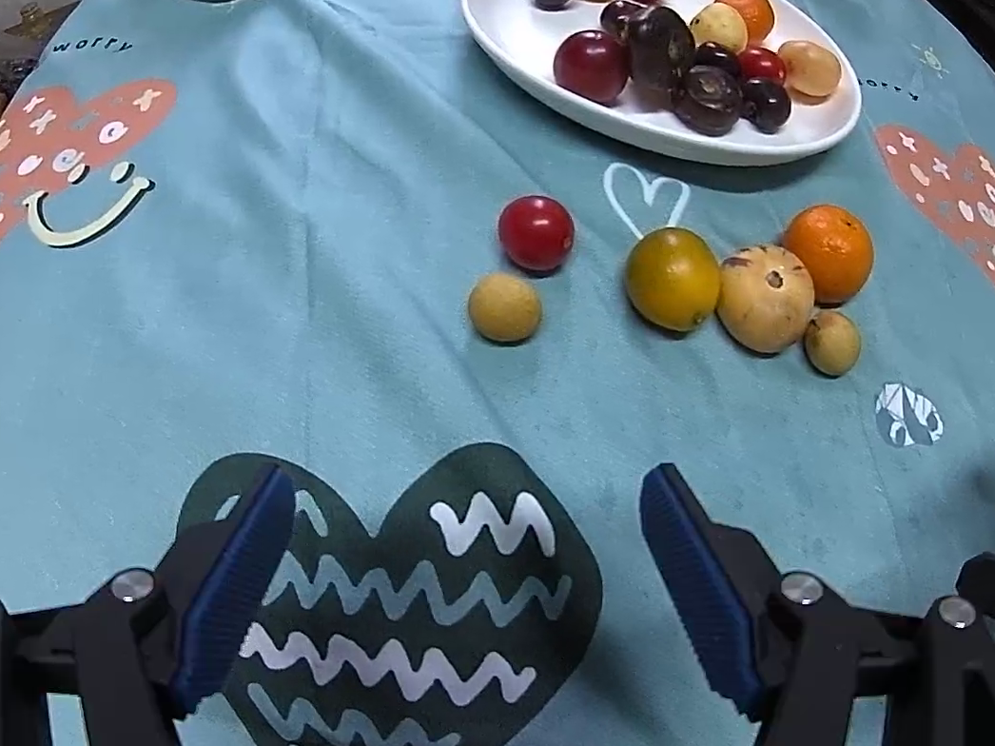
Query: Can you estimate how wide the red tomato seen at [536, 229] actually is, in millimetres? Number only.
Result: 30
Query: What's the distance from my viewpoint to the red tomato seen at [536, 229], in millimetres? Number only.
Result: 226
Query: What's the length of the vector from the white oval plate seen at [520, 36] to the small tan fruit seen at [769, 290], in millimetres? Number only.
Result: 215
